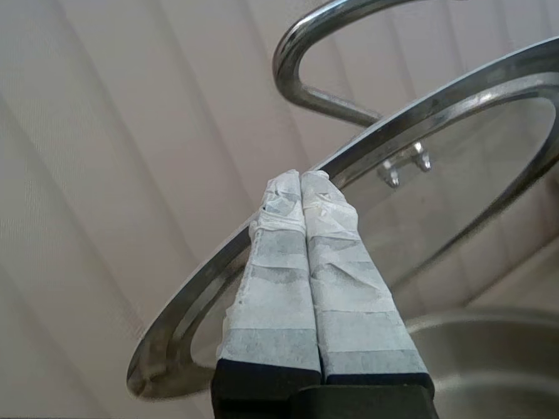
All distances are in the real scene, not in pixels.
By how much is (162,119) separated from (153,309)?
0.583 ft

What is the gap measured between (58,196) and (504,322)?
1.327 ft

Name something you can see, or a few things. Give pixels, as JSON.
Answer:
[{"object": "lid", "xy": [465, 110]}]

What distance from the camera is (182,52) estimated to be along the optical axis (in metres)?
0.336

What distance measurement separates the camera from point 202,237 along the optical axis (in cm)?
38.4

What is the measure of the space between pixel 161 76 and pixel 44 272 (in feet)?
0.636

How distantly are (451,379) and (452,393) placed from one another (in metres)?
0.012

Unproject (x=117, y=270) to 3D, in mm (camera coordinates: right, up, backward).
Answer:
(-146, -55, -359)

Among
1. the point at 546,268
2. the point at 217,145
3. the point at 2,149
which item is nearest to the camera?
the point at 2,149

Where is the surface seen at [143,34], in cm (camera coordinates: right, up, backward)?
(-10.9, 14.2, -32.1)

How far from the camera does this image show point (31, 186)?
0.316 meters

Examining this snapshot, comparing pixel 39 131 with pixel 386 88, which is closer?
pixel 39 131

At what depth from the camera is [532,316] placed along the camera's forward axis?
35.9 cm

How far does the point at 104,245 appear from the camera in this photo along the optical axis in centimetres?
35.0

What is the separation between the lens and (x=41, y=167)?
0.316 metres

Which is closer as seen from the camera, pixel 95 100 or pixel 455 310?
pixel 95 100

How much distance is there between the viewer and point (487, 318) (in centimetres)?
37.7

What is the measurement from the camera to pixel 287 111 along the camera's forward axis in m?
0.386
